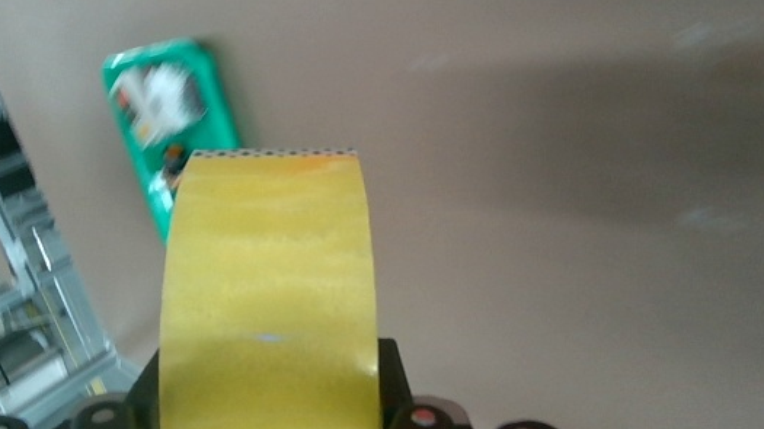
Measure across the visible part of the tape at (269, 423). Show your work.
True span ~ 4.9 cm
Opposite edges: (160, 330), (376, 330)
Span in pixels = 376 - 160 = 216 px
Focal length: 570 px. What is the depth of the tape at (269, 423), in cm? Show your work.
Depth = focal length * true span / span in pixels = 570 * 4.9 / 216 = 12.9 cm
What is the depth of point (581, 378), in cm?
52.3
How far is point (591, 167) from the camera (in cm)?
43.7
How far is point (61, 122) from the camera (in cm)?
110.8
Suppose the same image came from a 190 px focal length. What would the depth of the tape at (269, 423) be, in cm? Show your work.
Depth = focal length * true span / span in pixels = 190 * 4.9 / 216 = 4.3 cm
